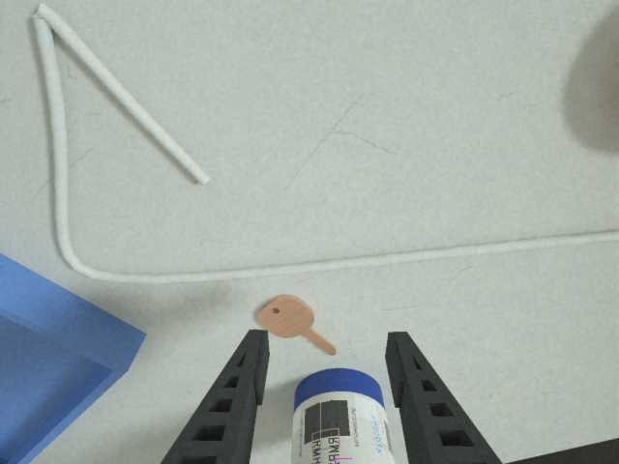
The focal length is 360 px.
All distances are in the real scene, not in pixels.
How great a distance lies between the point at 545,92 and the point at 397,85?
0.052 meters

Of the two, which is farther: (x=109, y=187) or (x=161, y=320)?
(x=161, y=320)

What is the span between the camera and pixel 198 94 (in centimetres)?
12.9

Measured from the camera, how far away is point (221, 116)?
13.3cm

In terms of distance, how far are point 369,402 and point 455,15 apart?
0.180m

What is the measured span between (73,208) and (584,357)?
0.270m

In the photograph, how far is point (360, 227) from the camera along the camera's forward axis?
15.8 cm

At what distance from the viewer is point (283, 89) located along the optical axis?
0.128 metres

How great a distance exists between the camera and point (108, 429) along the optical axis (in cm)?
24.4

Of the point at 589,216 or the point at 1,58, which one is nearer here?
the point at 1,58

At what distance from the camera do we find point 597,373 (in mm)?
207

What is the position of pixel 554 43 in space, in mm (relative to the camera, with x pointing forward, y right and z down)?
(119, 81, -62)

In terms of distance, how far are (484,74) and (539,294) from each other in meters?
0.112

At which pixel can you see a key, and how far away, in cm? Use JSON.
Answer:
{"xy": [292, 320], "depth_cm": 18.4}

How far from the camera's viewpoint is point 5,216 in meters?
0.157

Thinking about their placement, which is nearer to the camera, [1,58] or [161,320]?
[1,58]

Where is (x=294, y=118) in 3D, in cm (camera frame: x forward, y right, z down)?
(13.3, -0.6, -4.2)

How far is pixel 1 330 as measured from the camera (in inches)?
7.48
